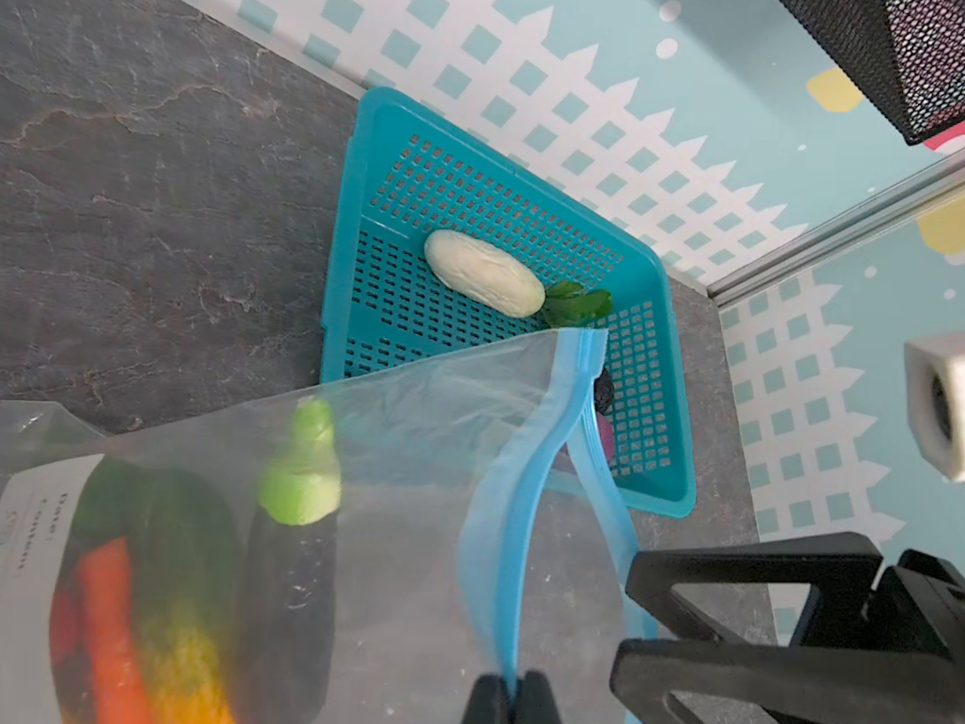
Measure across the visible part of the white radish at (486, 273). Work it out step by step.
True span: about 12.7 cm
Endpoints: (425, 244), (544, 301)
Span in the image = sqrt((544 - 425)^2 + (301 - 244)^2) = 132 px
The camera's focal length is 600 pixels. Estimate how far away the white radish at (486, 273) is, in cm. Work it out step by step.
Depth = focal length * true span / span in the image = 600 * 12.7 / 132 = 57.7 cm
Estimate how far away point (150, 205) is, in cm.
41.3
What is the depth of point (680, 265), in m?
0.908
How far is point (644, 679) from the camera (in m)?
0.161
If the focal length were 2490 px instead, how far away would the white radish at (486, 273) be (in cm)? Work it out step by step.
Depth = focal length * true span / span in the image = 2490 * 12.7 / 132 = 239.6 cm
